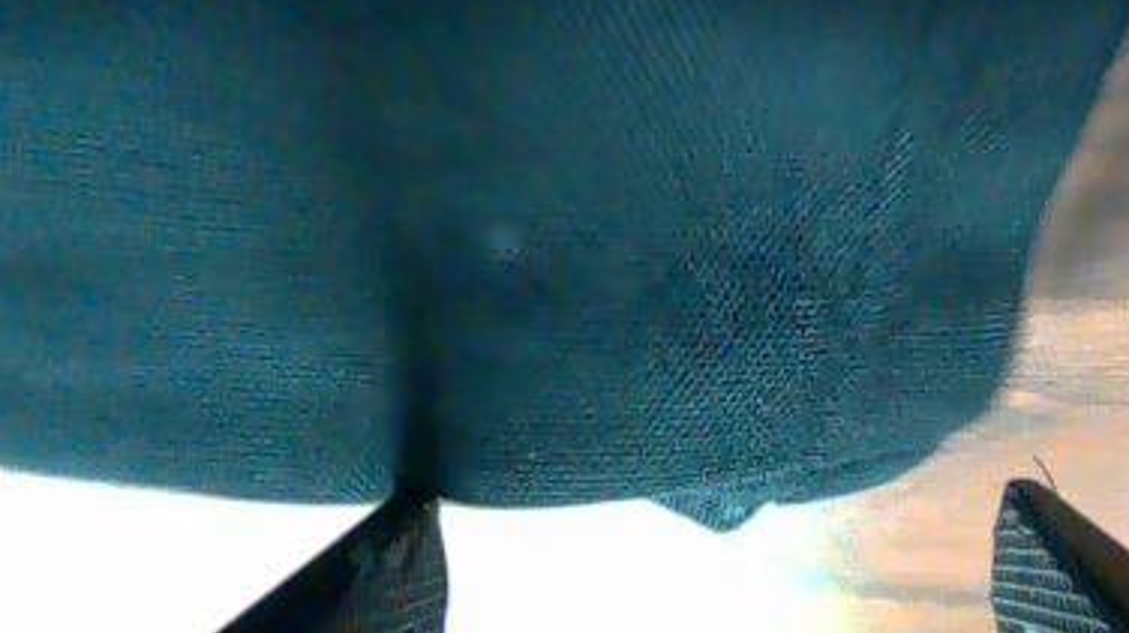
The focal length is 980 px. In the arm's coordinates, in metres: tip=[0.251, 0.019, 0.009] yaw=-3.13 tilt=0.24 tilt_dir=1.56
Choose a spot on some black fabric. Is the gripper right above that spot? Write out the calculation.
Black fabric: at (436, 52)
Spot straight below the gripper: (712, 380)
Offset right in the picture ≈ -0.024 m
Offset up in the picture ≈ 0.043 m
Picture right, in the arm's axes = (cos(yaw), sin(yaw)) = (cos(-3.13), sin(-3.13)) = (-1.000, -0.012)
Picture up, in the arm's axes = (-sin(yaw), cos(yaw)) = (0.012, -1.000)
Move = offset right * picture right + offset up * picture up = -0.024 * (-1.000, -0.012) + 0.043 * (0.012, -1.000) = (0.025, -0.043) m
Goal = tip + move = (0.251, 0.019) + (0.025, -0.043) = (0.276, -0.024) m
Length of the move = sqrt(0.025^2 + (-0.043)^2) = 0.050 m
Lined up (within 0.02 m)? 0.050 >= 0.02, so no
